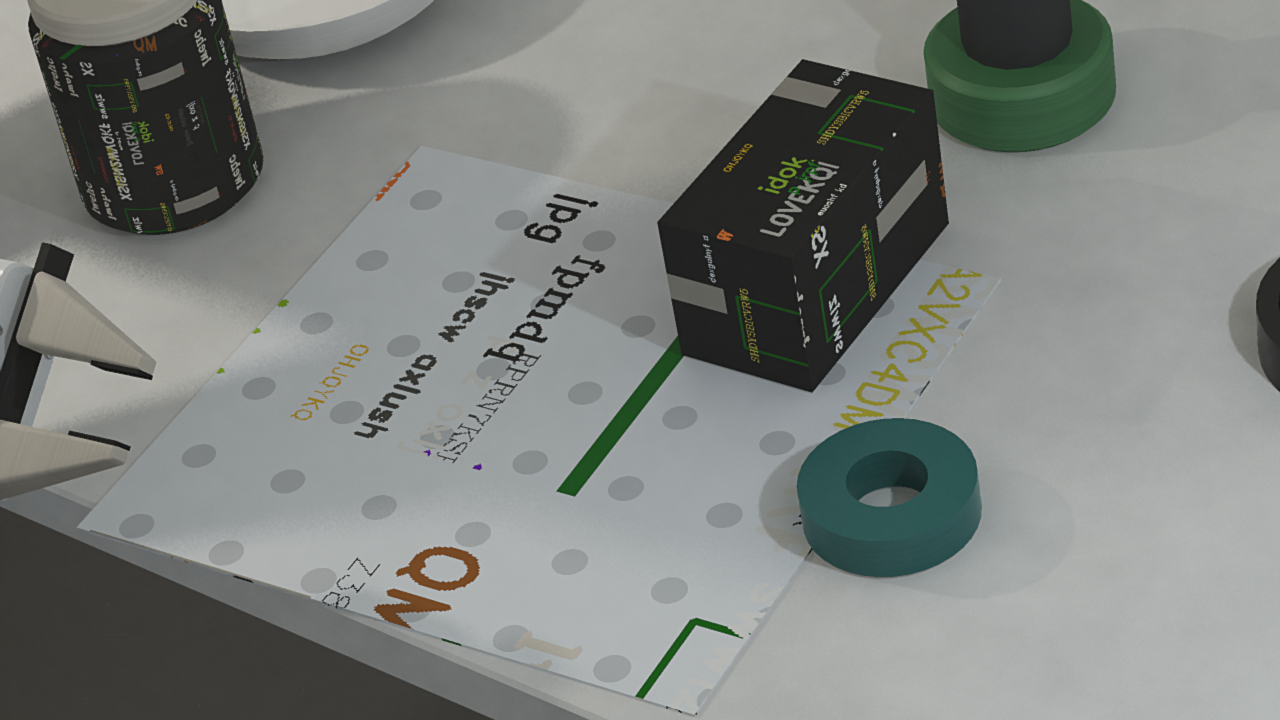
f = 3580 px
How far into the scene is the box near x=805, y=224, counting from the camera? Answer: The box near x=805, y=224 sits about 142 centimeters away.
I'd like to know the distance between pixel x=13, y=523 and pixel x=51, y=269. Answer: It comes to 144 centimeters.
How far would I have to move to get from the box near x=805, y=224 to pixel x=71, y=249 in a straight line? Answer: 37 centimeters
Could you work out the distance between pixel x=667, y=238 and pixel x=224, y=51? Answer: The distance is about 25 centimeters.
